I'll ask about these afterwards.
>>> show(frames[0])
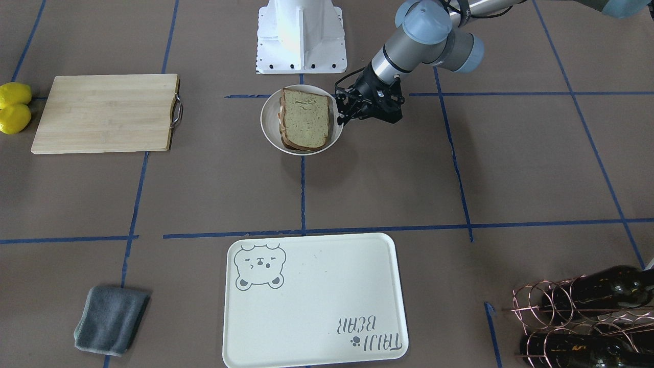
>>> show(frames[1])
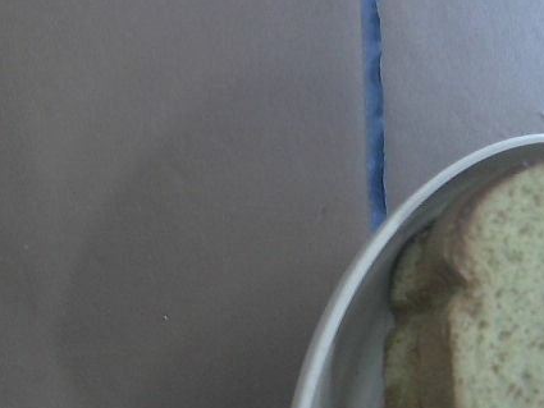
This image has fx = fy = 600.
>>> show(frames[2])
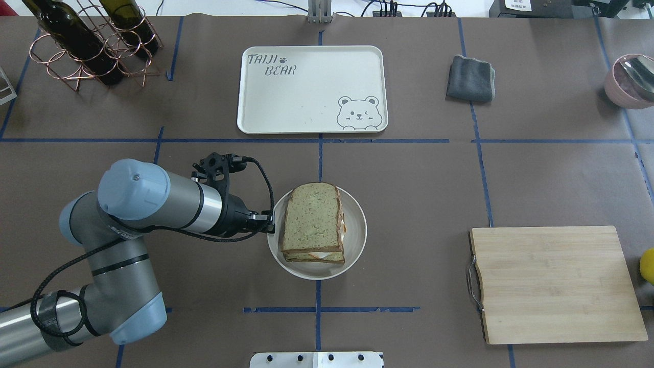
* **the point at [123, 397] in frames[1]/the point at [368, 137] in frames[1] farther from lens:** point at [368, 137] in frames[1]
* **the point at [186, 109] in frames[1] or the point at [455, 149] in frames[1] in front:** point at [186, 109] in frames[1]
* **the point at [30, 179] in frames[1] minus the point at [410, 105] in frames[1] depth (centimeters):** -7.6
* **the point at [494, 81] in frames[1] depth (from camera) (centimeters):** 29.3
